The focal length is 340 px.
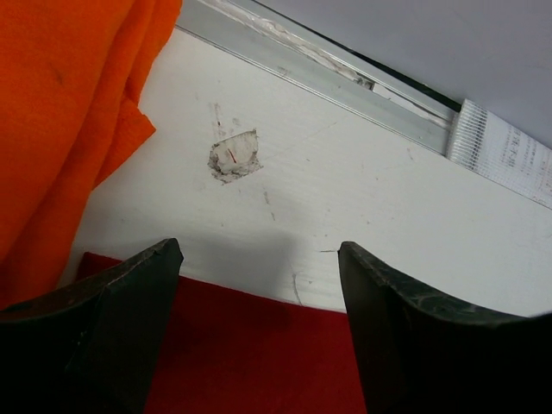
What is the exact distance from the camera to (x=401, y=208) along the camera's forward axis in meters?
0.204

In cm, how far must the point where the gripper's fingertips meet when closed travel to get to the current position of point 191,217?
3.5

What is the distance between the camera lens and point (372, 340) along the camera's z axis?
0.101 metres

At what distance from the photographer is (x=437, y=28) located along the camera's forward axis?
0.625 ft

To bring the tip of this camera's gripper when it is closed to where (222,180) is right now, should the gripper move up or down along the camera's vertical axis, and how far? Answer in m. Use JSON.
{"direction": "up", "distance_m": 0.031}

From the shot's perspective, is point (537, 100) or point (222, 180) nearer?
point (222, 180)

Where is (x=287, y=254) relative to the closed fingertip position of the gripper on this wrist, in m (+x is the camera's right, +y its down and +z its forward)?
(0.015, 0.006, 0.024)

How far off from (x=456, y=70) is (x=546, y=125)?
9.6 centimetres

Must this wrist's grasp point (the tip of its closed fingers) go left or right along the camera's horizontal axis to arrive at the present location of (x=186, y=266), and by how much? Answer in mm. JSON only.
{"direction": "left", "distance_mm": 33}

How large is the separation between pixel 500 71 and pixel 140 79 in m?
0.215

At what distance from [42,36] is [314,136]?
0.416ft

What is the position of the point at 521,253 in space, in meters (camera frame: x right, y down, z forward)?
(0.180, 0.031, 0.239)

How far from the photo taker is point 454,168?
0.733 feet

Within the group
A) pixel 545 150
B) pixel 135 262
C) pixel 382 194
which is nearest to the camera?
pixel 135 262

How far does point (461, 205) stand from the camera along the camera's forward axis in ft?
0.729

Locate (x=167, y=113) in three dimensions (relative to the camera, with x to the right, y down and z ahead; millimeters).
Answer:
(-48, -46, 159)

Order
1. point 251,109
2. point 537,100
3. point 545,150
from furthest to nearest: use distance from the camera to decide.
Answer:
1. point 545,150
2. point 537,100
3. point 251,109

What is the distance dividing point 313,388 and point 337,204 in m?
0.096

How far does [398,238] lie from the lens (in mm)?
200

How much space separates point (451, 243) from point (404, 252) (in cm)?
3.9

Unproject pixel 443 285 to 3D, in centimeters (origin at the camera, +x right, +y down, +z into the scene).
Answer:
(10.9, 4.7, 20.9)

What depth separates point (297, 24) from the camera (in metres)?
0.212

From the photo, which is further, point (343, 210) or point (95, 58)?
point (343, 210)

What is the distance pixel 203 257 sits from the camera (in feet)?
0.519

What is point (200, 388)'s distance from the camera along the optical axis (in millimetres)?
151

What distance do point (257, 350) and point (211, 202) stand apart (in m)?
0.075

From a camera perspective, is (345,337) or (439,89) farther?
(439,89)
